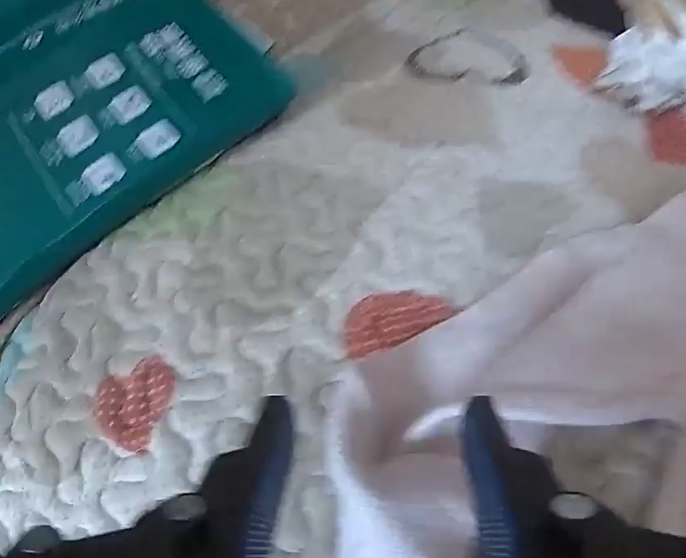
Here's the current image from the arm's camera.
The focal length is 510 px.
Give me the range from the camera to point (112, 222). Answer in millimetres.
From where the picture was taken, point (112, 222) is about 262 mm away.

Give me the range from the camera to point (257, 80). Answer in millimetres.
From where the picture was taken, point (257, 80) is about 319 mm away.

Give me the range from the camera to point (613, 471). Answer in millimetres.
From where the picture was taken, point (613, 471) is about 168 mm away.

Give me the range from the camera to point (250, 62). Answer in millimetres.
From where the picture was taken, point (250, 62) is about 322 mm away.

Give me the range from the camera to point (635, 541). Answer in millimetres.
From where the picture was taken, point (635, 541) is about 62 mm away.

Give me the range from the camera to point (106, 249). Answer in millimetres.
From where the picture was taken, point (106, 249) is about 255 mm away.

